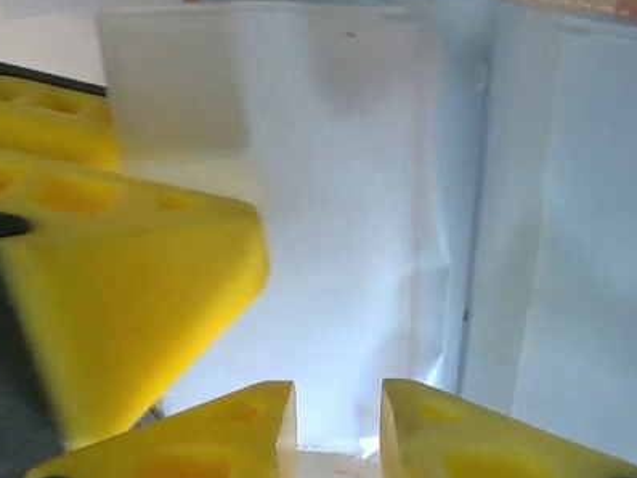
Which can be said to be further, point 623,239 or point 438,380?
point 438,380

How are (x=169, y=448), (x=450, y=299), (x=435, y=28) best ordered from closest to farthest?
(x=169, y=448), (x=435, y=28), (x=450, y=299)

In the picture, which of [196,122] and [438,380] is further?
[438,380]

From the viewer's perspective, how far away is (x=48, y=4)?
22.5 centimetres

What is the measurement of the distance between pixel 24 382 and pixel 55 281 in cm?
1.5

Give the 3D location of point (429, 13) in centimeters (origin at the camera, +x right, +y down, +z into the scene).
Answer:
(1.8, -3.6, 9.7)

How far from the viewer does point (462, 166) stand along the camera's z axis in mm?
106

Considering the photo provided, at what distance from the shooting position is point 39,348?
0.264 ft

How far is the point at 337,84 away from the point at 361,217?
2.5 centimetres

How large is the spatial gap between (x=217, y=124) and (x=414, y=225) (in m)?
0.039

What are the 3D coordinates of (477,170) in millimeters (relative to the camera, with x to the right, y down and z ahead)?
(27, -12, 105)

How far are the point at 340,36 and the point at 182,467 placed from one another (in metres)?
0.066

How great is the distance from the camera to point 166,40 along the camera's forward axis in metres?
0.101

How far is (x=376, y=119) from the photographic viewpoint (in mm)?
105

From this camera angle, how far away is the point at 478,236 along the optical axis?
11.0cm

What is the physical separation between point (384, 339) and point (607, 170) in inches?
2.25

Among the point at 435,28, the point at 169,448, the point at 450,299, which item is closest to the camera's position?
the point at 169,448

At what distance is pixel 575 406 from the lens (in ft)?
0.346

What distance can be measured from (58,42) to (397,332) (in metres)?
0.180

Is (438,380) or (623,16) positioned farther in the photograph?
(438,380)

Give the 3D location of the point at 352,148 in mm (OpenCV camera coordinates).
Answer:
(6, -16, 108)

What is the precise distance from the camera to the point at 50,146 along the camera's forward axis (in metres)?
0.113

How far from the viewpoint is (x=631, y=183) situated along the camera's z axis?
0.083 metres
